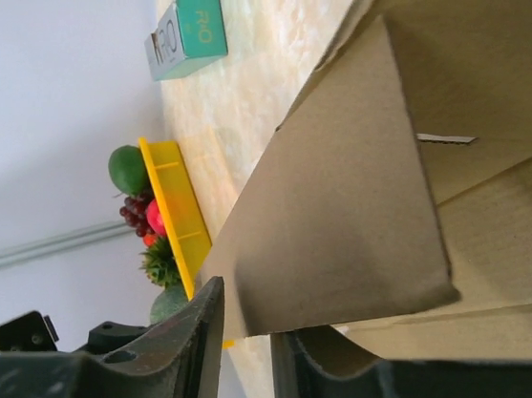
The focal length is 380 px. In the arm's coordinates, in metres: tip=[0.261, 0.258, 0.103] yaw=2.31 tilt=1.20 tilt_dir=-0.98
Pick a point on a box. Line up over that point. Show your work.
Box: pixel (387, 224)
Where the gripper would land: (423, 230)
Offset right in the picture ≈ 0.059 m (measured parallel to the ground, though from here the point appears left of the landing spot)
Offset up in the picture ≈ 0.078 m
Picture right, in the arm's axes = (cos(yaw), sin(yaw)) = (cos(2.31), sin(2.31)) = (-0.674, 0.739)
Picture up, in the arm's axes = (-sin(yaw), cos(yaw)) = (-0.739, -0.674)
Move = offset right × picture right + offset up × picture up = 0.059 × (-0.674, 0.739) + 0.078 × (-0.739, -0.674) = (-0.097, -0.009) m
Goal = tip + move = (0.261, 0.258) + (-0.097, -0.009) = (0.164, 0.249) m
Distance to move = √((-0.097)² + (-0.009)²) = 0.097 m
Lined up before the move (within 0.02 m)? 0.097 ≥ 0.02, so no
